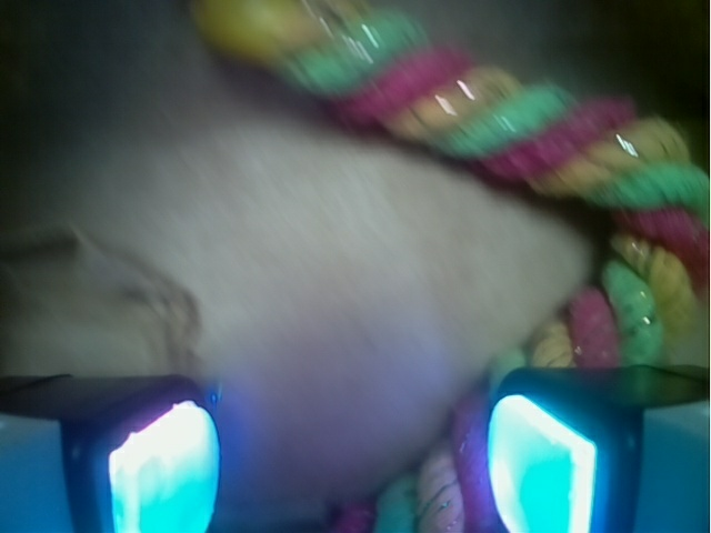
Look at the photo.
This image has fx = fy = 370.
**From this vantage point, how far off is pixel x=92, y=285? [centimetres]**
About 6.8 centimetres from the camera.

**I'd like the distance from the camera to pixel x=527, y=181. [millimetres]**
That's 80 millimetres.

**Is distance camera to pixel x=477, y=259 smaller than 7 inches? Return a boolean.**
true

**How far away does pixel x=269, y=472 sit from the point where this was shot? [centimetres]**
Its depth is about 6.7 centimetres.

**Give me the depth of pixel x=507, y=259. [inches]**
Close to 3.0 inches.

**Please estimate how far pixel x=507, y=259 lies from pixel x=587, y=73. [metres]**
I get 0.050 metres.

